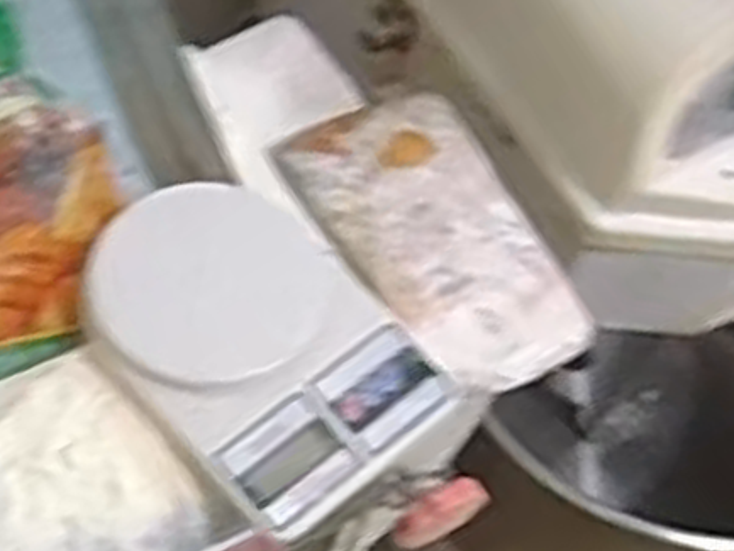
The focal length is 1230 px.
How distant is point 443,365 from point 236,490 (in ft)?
0.505

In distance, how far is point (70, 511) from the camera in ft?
2.295

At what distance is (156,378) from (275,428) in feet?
0.246

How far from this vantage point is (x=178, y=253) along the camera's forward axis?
76.4cm

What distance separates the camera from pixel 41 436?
70.6cm

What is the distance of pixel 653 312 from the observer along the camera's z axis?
100.6 cm

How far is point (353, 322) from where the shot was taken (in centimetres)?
77.1

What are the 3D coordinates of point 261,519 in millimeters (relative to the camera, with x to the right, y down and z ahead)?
(-59, 137, 696)

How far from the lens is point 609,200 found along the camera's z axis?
91.8 cm

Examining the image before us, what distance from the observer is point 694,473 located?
1.433m

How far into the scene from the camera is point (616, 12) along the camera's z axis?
2.893 ft

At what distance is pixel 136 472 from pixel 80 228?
0.161 metres

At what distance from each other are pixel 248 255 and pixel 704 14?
1.100ft

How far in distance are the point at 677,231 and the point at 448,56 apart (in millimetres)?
224

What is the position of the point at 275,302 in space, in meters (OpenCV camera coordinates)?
(-0.057, 0.017, 0.770)

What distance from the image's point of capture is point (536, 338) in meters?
0.829

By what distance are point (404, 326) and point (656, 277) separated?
0.285 meters

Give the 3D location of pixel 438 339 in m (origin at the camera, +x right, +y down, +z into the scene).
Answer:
(0.040, 0.040, 0.795)
